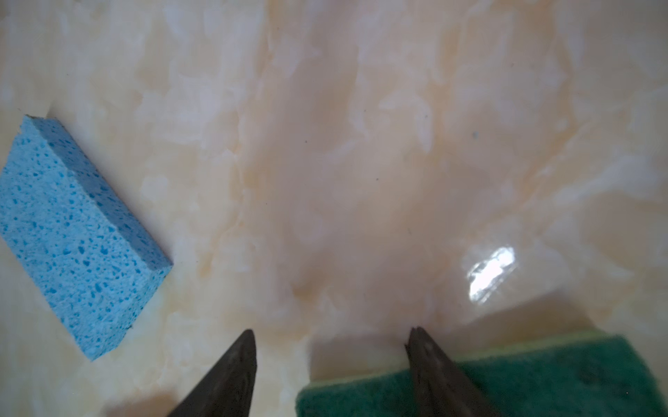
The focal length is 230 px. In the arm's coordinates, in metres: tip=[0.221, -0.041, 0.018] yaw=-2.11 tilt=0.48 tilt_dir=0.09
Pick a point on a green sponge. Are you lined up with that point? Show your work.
Green sponge: at (583, 374)
Spot straight below the gripper: (337, 325)
Offset right in the image ≈ 0.087 m
Offset up in the image ≈ -0.001 m
Image right, in the arm's axes = (cos(yaw), sin(yaw)) = (cos(-2.11), sin(-2.11)) = (-0.513, -0.858)
Image up, in the arm's axes = (-sin(yaw), cos(yaw)) = (0.858, -0.513)
Move = offset right · image right + offset up · image up = 0.087 · (-0.513, -0.858) + (-0.001) · (0.858, -0.513) = (-0.045, -0.074) m
Target = tip + move = (0.221, -0.041) + (-0.045, -0.074) = (0.176, -0.115) m
Distance to move = √((-0.045)² + (-0.074)²) = 0.087 m
Lined up (within 0.02 m)? 0.087 ≥ 0.02, so no
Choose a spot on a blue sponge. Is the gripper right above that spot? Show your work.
Blue sponge: at (96, 264)
Spot straight below the gripper: (337, 325)
Offset right in the image ≈ -0.129 m
Offset up in the image ≈ 0.021 m
Image right, in the arm's axes = (cos(yaw), sin(yaw)) = (cos(-2.11), sin(-2.11)) = (-0.513, -0.858)
Image up, in the arm's axes = (-sin(yaw), cos(yaw)) = (0.858, -0.513)
Move = offset right · image right + offset up · image up = -0.129 · (-0.513, -0.858) + 0.021 · (0.858, -0.513) = (0.084, 0.100) m
Target = tip + move = (0.221, -0.041) + (0.084, 0.100) = (0.305, 0.059) m
Distance to move = √(0.084² + 0.100²) = 0.131 m
Lined up (within 0.02 m)? 0.131 ≥ 0.02, so no
